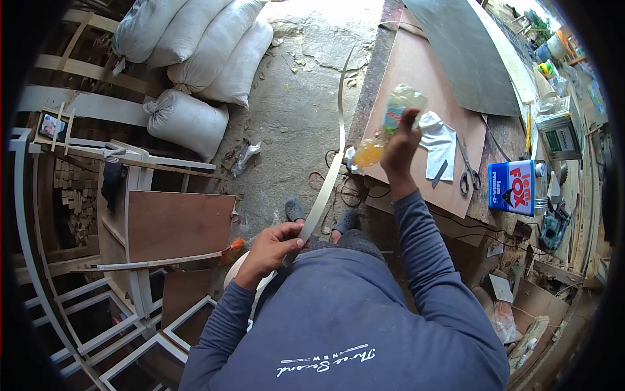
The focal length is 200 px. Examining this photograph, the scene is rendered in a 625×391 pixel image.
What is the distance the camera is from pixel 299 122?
1383 millimetres

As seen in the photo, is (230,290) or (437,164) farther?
(437,164)

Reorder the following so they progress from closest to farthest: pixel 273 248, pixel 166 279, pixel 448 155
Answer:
pixel 273 248
pixel 448 155
pixel 166 279

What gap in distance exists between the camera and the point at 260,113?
1.424 metres

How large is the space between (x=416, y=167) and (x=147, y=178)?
1.256m

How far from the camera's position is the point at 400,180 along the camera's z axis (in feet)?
1.085

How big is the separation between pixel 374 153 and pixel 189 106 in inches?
51.12

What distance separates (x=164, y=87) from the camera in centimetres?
107.0

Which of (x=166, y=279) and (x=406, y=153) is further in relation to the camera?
(x=166, y=279)

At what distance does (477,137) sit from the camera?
504mm

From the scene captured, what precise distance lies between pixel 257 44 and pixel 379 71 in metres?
1.178

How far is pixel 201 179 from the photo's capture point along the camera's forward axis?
1.612m

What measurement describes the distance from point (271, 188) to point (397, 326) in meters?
1.360

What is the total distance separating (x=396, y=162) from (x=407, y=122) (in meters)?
0.073

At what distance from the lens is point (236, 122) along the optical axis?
4.795 ft

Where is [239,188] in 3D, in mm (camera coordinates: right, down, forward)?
(-574, -67, 1505)

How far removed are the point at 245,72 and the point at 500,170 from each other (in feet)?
5.314

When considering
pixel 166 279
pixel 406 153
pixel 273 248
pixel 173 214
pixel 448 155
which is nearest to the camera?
pixel 406 153

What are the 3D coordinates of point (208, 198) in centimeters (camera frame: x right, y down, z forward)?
(-71.9, 1.4, 125.9)

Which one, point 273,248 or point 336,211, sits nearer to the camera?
point 273,248

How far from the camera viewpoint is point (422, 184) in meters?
0.544

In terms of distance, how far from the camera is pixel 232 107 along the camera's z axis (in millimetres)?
1456

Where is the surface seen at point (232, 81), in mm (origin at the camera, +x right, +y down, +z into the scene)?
(-590, -849, 1222)
